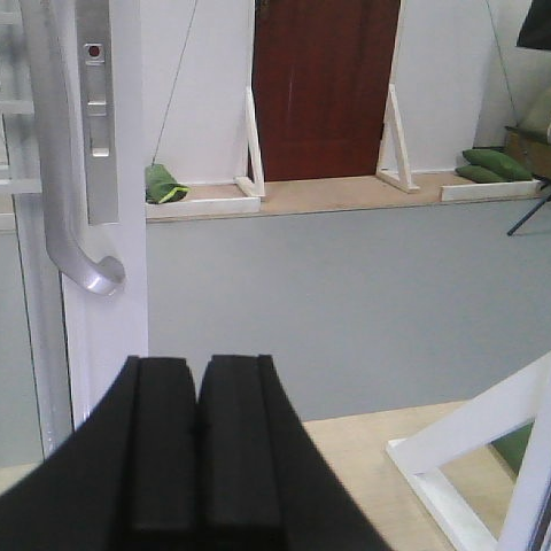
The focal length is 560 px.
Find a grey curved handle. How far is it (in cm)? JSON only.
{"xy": [103, 276], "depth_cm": 49.7}
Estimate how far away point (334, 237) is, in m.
2.706
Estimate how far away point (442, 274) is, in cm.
237.8
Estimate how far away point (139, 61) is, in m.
0.464
